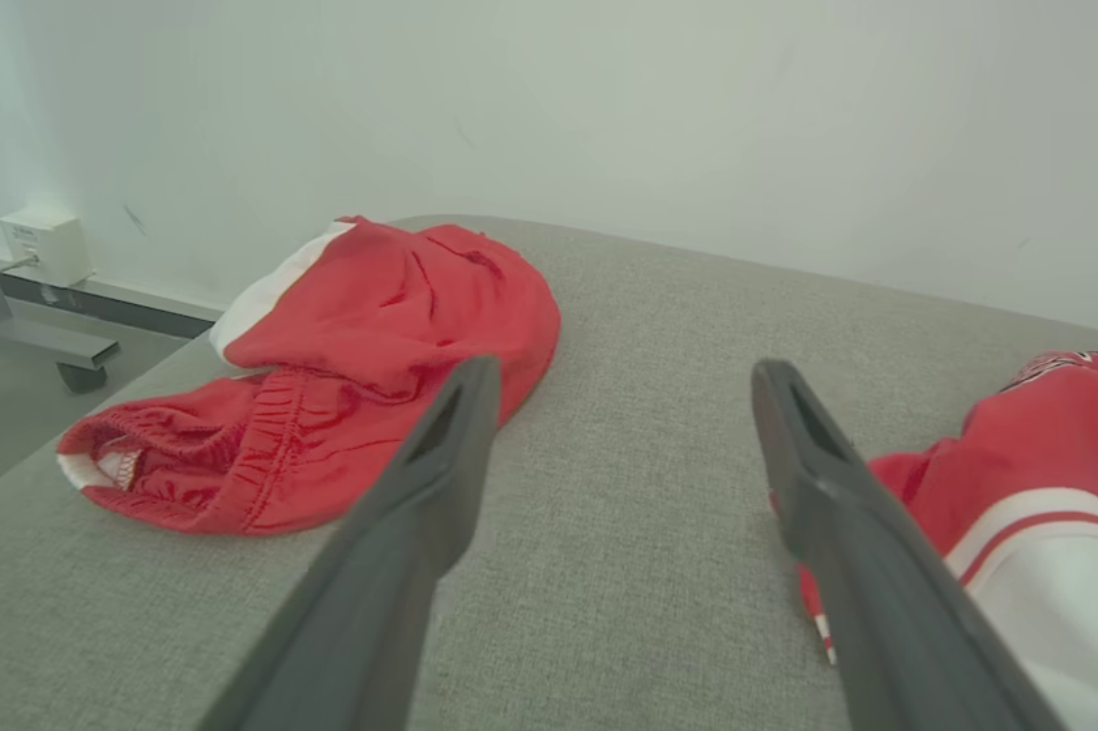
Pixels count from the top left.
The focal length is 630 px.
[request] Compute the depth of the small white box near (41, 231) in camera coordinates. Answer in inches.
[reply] 31.4 in
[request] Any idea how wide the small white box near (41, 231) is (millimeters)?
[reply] 98 mm
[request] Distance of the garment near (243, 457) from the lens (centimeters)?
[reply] 23.7 cm
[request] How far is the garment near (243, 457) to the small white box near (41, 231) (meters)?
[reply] 0.845 m
